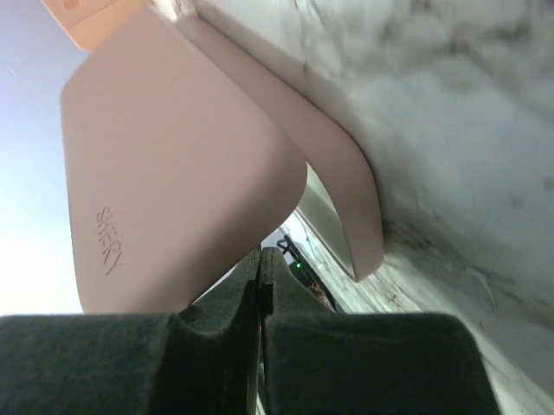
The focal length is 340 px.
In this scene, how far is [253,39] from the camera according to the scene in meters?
0.12

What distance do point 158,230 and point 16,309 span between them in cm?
95.5

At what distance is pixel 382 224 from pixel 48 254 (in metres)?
0.88

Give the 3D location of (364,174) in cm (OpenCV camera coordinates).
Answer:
(2.4, -1.0, 9.4)

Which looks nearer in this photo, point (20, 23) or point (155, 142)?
point (155, 142)

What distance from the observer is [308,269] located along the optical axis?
0.69 meters

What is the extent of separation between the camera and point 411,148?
0.07 metres

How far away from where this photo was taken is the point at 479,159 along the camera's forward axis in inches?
2.10

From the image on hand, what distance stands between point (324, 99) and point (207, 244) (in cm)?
5.2

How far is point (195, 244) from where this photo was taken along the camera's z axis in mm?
90

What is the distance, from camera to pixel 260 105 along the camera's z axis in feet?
0.33

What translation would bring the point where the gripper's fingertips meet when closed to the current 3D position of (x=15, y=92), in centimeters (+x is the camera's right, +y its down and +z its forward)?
(-47.8, -23.3, 47.0)

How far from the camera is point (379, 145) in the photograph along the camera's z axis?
0.08 m

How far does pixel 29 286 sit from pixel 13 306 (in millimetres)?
66

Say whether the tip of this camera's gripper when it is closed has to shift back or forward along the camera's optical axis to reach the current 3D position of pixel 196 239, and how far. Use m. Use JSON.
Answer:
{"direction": "back", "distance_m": 0.059}

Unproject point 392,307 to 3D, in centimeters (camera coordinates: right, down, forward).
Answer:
(6.3, 5.4, 18.7)

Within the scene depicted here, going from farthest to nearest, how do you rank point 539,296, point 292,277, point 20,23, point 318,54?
point 20,23 → point 292,277 → point 318,54 → point 539,296

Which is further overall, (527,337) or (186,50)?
(186,50)

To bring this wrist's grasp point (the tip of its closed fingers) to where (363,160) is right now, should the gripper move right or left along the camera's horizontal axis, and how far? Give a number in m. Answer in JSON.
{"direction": "right", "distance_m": 0.030}

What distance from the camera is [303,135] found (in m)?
0.09

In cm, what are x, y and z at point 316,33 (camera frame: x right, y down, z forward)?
(0.9, -4.0, 7.7)

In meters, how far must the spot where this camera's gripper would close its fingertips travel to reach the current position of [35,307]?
0.93

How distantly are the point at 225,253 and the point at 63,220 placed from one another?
813mm

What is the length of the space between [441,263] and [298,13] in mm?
73

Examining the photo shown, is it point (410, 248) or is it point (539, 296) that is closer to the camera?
point (539, 296)

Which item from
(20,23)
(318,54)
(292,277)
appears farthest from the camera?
(20,23)

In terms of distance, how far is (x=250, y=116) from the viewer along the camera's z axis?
0.09 metres
